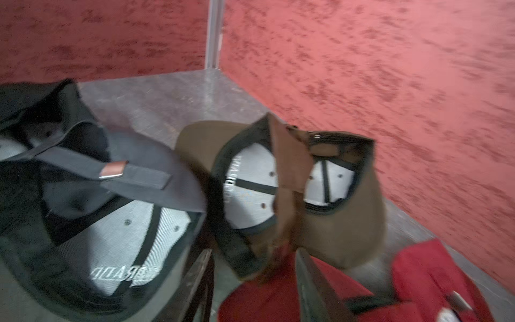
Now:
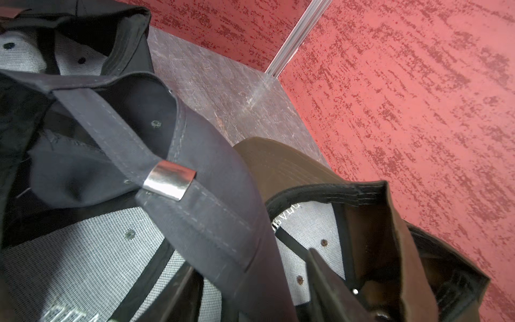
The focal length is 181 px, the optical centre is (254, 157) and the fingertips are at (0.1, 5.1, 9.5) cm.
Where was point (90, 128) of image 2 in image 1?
[62, 165]
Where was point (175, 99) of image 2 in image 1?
[102, 128]
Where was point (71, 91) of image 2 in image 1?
[44, 152]
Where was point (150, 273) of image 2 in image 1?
[149, 237]
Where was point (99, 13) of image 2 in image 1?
[42, 97]
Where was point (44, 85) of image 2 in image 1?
[28, 156]
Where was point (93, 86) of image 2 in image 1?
[55, 144]
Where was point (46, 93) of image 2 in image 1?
[31, 160]
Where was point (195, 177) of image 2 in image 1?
[127, 162]
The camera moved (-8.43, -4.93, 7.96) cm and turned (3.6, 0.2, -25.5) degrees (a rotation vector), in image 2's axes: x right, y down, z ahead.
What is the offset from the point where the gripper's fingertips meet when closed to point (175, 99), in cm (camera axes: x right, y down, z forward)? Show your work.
In image 1: (102, 128)
Lens distortion: small
With the camera's turn undone = (102, 128) rotated by (-3.6, -0.2, 25.5) degrees = (128, 78)
Disparity in x = 128 − 175 = -47 px
Pixels from centre = 128 − 254 = -126 px
Depth = (focal length × move right − pixels from centre × move ahead) ÷ disparity = (181 × (-8.43) − (-126) × 7.96) ÷ (-47) = (-1525.83 − (-1002.96)) ÷ (-47) = -522.87 ÷ (-47) = 11.1 cm
Right of the camera ≈ -4.9 cm
Down from the camera ≈ -3.3 cm
From the fingertips = (right, down, depth) − fingertips = (-4.9, -3.3, 11.1) − (0.1, 5.1, 9.5) = (-5.0, -8.4, 1.6) cm
Between the fingers? no
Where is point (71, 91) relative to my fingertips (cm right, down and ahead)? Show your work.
In image 1: (44, 152)
Lens distortion: small, but non-square pixels can throw off triangulation
Depth by eye ≈ 8.8 cm
Right of the camera ≈ -8.9 cm
Down from the camera ≈ -3.0 cm
From the fingertips = (right, down, depth) − fingertips = (-8.9, -3.0, 8.8) − (0.1, 5.1, 9.5) = (-9.0, -8.1, -0.7) cm
Between the fingers? no
